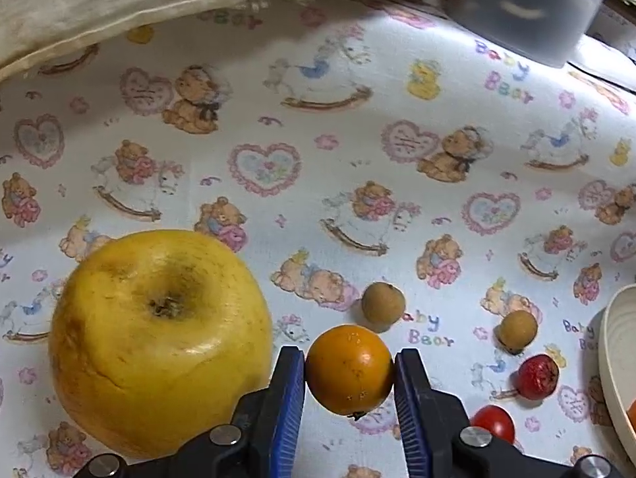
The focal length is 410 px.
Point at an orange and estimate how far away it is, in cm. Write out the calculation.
Location: (348, 360)
Edges: (327, 331), (371, 410)
Apparent size = √((371 − 327)² + (410 − 331)²) = 90 px
Actual size ≈ 2.7 cm
Depth = focal length × actual size / apparent size = 410 × 2.7 / 90 = 12.3 cm
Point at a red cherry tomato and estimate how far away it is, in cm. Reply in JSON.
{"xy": [491, 417], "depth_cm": 17.5}
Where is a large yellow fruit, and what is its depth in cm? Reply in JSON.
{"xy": [161, 333], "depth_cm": 11.2}
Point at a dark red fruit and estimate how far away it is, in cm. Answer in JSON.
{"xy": [538, 375], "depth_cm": 19.8}
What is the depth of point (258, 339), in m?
0.133
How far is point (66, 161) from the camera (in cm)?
18.3
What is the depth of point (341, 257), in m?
0.238
